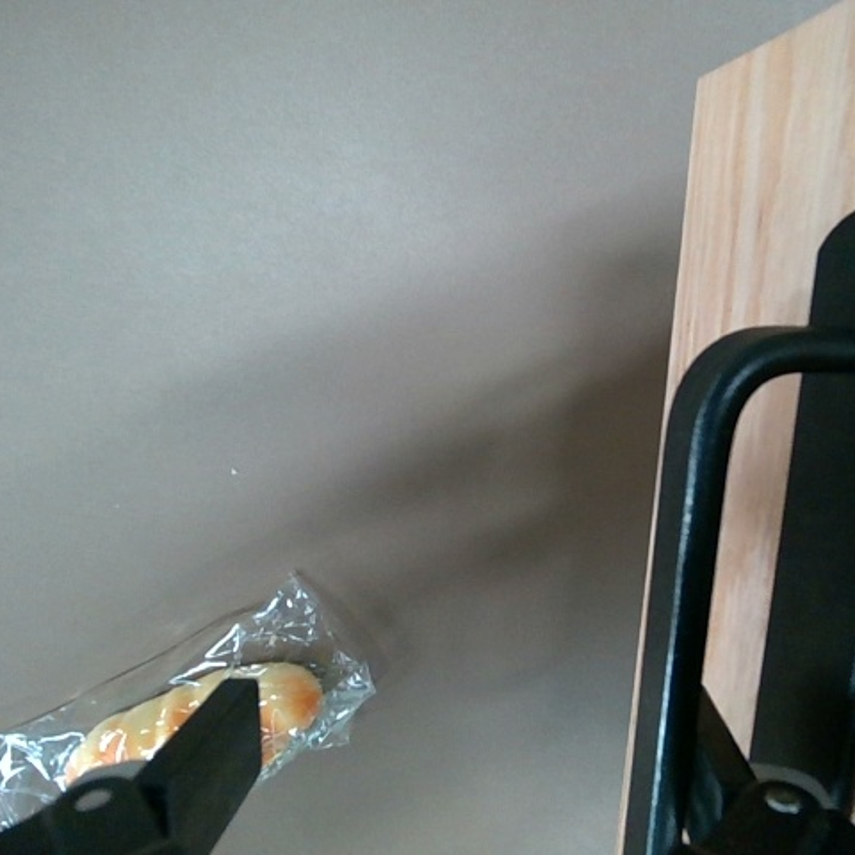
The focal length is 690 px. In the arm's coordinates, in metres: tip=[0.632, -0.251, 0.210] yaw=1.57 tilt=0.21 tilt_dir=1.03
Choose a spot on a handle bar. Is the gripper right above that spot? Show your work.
Handle bar: at (690, 535)
Where the gripper would land: (410, 432)
Offset right in the image ≈ 0.031 m
Offset up in the image ≈ 0.051 m, after correcting for the viewing angle (in raw pixels, the point is below the landing spot)
Image right, in the arm's axes = (cos(yaw), sin(yaw)) = (cos(1.57), sin(1.57)) = (0.001, 1.000)
Image up, in the arm's axes = (-sin(yaw), cos(yaw)) = (-1.000, 0.001)
Move = offset right * image right + offset up * image up = 0.031 * (0.001, 1.000) + 0.051 * (-1.000, 0.001) = (-0.051, 0.031) m
Goal = tip + move = (0.632, -0.251) + (-0.051, 0.031) = (0.581, -0.220) m
Distance to move = sqrt((-0.051)^2 + 0.031^2) = 0.060 m
Lined up (within 0.02 m)? 0.060 >= 0.02, so no
